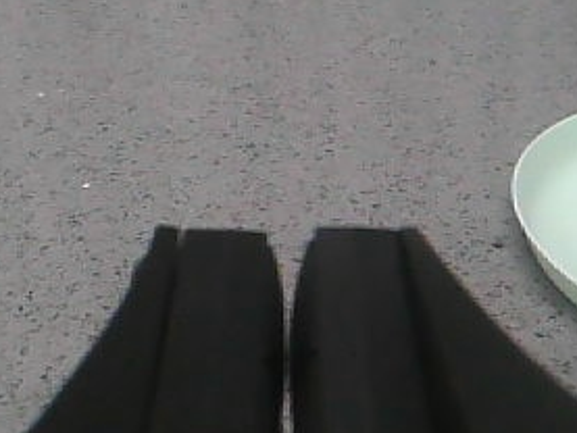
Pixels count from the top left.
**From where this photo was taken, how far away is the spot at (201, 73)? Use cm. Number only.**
57.4

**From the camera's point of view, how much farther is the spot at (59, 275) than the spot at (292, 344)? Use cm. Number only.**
32.3

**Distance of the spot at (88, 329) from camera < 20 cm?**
No.

